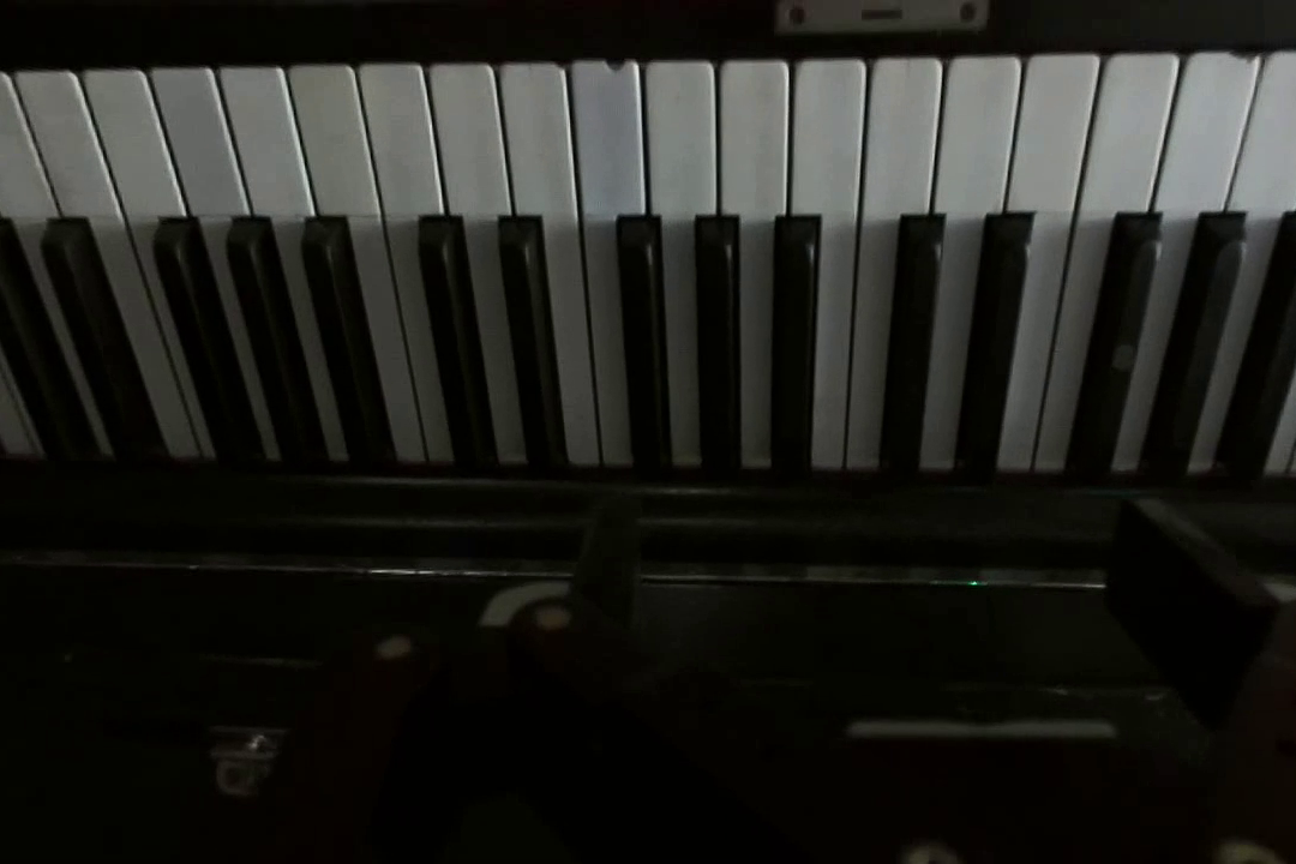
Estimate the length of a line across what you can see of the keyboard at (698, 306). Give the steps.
Physical span ≈ 15.0 cm
Edges: (698, 59), (698, 475)
Span in the image = 475 − 59 = 416 px
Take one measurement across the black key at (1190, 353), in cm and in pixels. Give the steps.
Physical span ≈ 9.6 cm
Edges: (1160, 477), (1226, 213)
Span in the image = √((1226 − 1160)² + (477 − 213)²) = 272 px
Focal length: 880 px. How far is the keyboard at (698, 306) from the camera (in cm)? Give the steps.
Distance from the camera = focal length × physical span ÷ span in the image = 880 × 15.0 ÷ 416 = 31.7 cm
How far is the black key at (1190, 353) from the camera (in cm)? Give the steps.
Distance from the camera = focal length × physical span ÷ span in the image = 880 × 9.6 ÷ 272 = 31.1 cm
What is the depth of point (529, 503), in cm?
33.6
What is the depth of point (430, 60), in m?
0.30
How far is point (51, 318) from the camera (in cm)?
33.6
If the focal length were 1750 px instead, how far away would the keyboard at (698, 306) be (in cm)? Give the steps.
Distance from the camera = focal length × physical span ÷ span in the image = 1750 × 15.0 ÷ 416 = 63.1 cm
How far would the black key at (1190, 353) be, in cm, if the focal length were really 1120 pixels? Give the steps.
Distance from the camera = focal length × physical span ÷ span in the image = 1120 × 9.6 ÷ 272 = 39.5 cm
